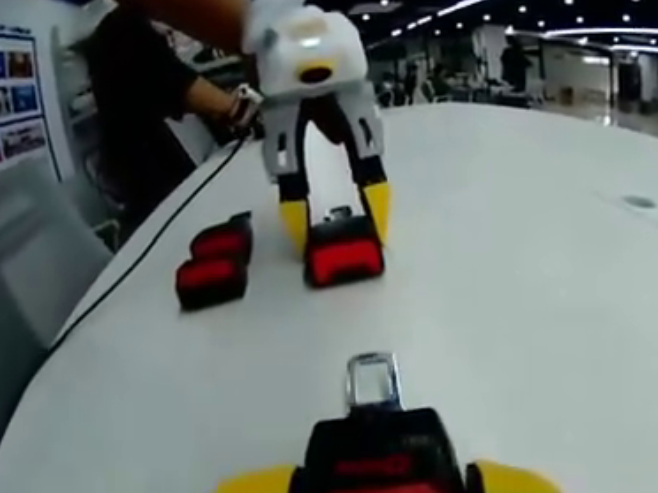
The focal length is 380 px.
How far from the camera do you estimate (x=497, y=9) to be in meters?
4.792

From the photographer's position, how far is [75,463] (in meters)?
0.142

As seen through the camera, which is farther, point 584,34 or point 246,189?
point 584,34

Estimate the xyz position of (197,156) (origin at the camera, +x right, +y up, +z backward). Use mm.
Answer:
(-456, 320, -1215)

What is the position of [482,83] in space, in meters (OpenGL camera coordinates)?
(2.181, 2.527, -4.907)

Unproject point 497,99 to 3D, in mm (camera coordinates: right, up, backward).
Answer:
(2313, 2190, -4676)

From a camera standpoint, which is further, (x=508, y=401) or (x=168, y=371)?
(x=168, y=371)

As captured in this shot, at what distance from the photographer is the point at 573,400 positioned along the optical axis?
12.8 cm

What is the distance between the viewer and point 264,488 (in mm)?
83

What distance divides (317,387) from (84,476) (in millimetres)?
137

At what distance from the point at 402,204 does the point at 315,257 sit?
176 millimetres

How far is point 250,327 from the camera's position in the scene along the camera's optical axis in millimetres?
230

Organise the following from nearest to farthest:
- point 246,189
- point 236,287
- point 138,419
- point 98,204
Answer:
1. point 138,419
2. point 236,287
3. point 246,189
4. point 98,204

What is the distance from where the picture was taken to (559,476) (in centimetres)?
9.9

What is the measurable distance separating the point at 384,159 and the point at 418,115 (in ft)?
2.247

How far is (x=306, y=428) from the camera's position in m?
0.149

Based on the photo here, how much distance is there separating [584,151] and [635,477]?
626 mm

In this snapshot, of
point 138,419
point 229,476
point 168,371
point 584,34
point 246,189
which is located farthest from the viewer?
point 584,34

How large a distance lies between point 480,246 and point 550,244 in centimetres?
5.9

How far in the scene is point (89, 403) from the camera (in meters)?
0.187

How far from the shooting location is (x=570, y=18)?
423.4 centimetres

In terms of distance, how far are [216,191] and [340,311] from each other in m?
0.482
